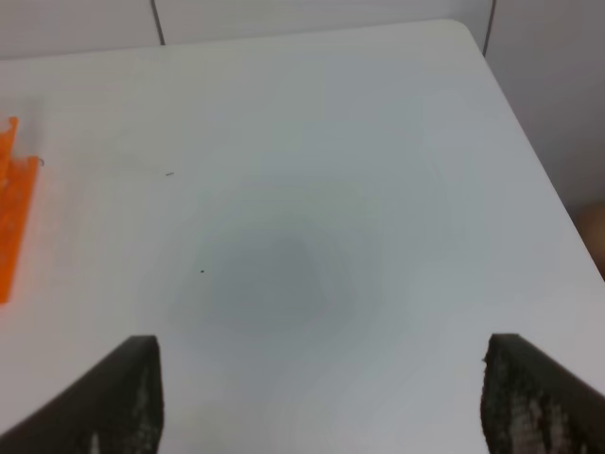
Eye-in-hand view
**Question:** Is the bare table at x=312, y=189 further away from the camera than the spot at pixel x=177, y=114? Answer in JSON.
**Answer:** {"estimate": false}

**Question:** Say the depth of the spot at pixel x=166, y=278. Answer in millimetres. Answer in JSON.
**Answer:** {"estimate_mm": 463}

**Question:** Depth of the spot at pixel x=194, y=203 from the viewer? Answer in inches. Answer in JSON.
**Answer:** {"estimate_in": 20.4}

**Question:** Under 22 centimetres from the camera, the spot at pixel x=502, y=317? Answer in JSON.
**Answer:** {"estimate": false}

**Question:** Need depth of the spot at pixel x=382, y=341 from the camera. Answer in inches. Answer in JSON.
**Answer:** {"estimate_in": 16.5}

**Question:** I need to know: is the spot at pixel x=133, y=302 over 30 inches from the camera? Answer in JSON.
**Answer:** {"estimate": false}

